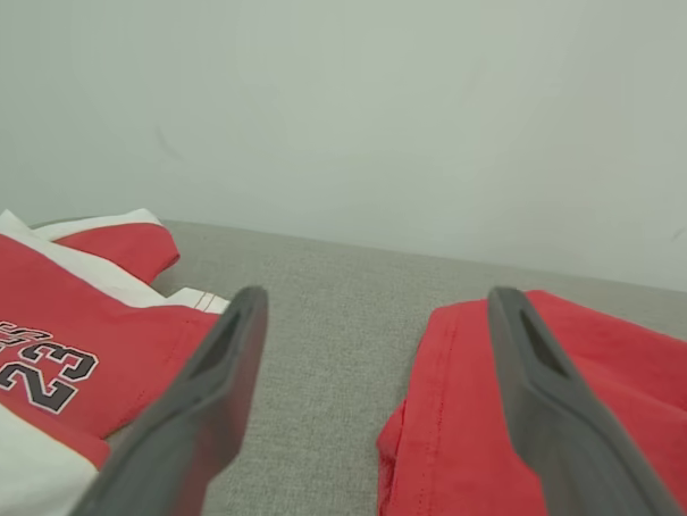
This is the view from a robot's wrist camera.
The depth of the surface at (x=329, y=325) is 32.7 cm.
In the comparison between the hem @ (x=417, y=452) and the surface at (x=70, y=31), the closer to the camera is the hem @ (x=417, y=452).
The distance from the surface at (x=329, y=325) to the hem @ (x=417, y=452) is 11.5 cm.
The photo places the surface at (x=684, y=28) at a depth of 49.6 cm.
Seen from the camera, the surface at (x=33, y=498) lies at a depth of 19.0 cm.
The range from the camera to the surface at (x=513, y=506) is 21.6 cm.
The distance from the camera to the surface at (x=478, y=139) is 55.8 cm.
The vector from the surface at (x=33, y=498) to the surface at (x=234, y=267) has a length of 21.2 cm.
